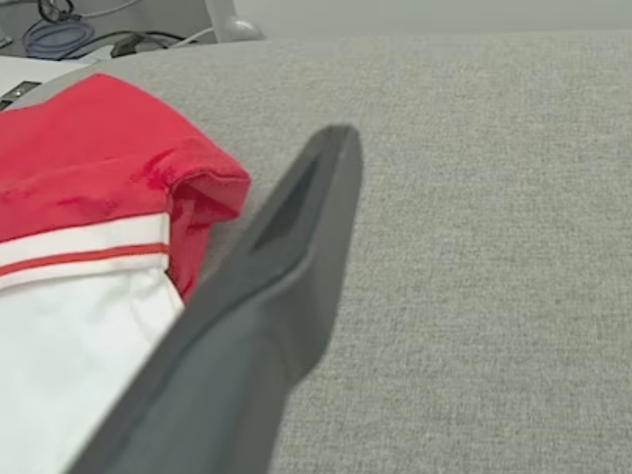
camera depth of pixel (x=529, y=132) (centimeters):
35.3
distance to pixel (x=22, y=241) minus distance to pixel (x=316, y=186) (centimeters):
19.1
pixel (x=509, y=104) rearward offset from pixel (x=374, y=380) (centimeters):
10.0
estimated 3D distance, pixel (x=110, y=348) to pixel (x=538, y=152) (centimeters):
19.3
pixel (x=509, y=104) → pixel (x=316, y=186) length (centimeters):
30.5
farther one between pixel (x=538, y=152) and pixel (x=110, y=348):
pixel (x=538, y=152)
